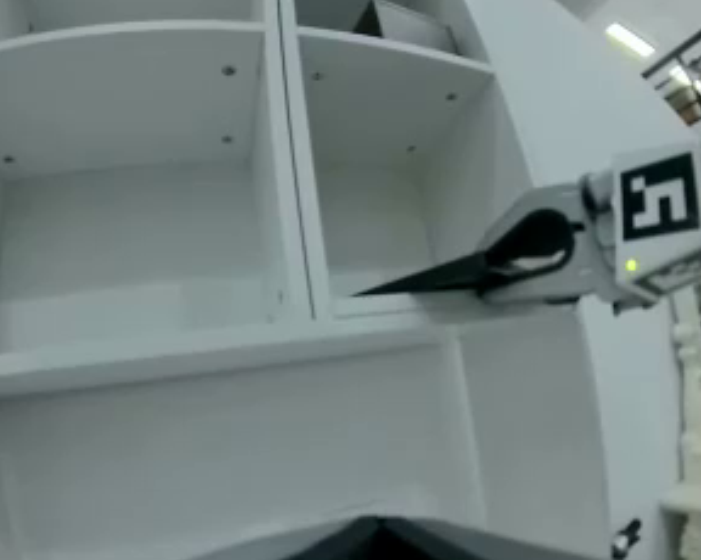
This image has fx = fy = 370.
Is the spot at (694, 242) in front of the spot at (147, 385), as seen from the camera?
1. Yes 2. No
1.
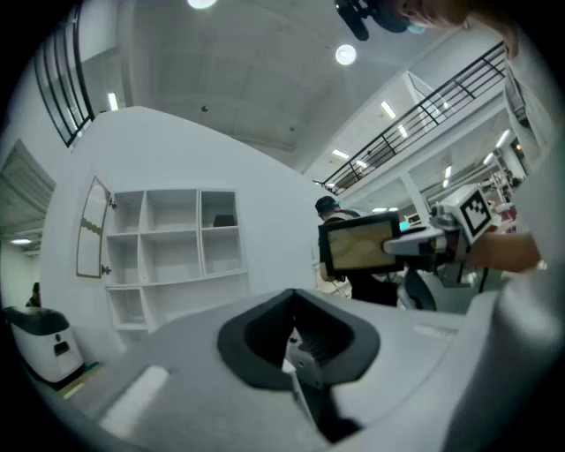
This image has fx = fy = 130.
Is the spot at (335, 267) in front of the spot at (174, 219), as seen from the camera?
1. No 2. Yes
2.
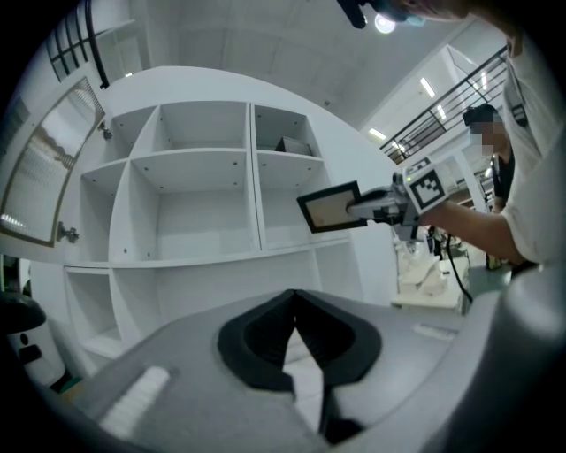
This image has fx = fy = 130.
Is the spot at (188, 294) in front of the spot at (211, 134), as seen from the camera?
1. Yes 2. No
1.
